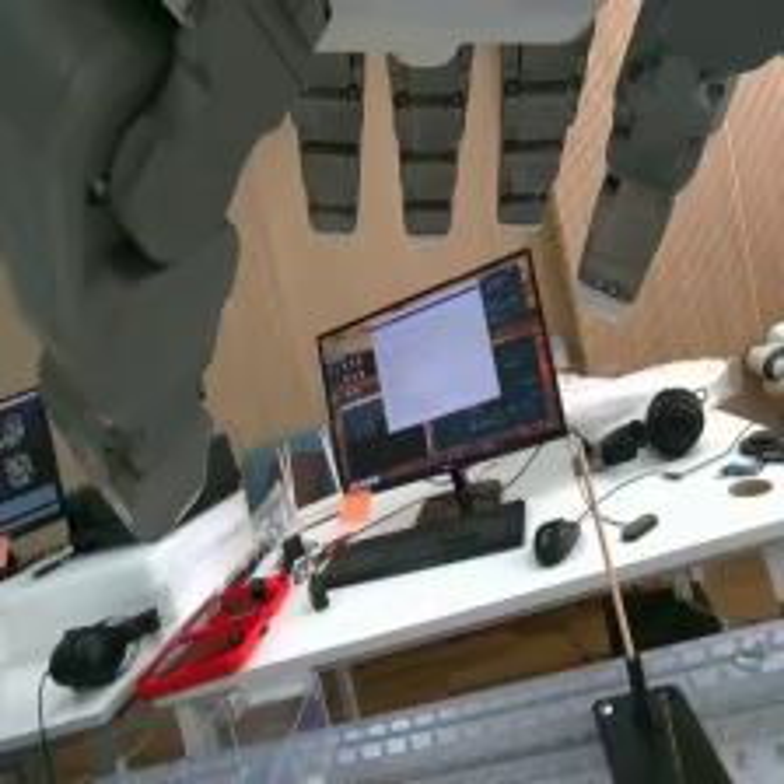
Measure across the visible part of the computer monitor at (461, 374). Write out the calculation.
Real size ≈ 51.8 cm
Edges: (331, 404), (546, 356)
Size in pixels = √((546 − 331)² + (404 − 356)²) = 220 px
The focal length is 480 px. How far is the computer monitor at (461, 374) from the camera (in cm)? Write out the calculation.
Depth = focal length × real size ÷ size in pixels = 480 × 51.8 ÷ 220 = 113.0 cm
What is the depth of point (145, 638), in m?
1.064
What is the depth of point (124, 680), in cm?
92.8
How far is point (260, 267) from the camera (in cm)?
292.5
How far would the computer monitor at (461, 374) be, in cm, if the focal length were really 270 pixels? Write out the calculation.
Depth = focal length × real size ÷ size in pixels = 270 × 51.8 ÷ 220 = 63.6 cm
